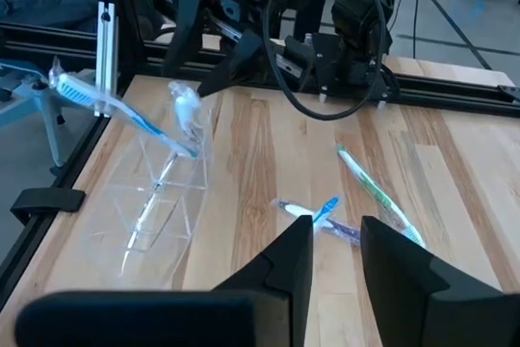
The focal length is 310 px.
Compute the distance between the fingertips and the toothbrush at (380, 196). (in cm) Digits only.
31.7

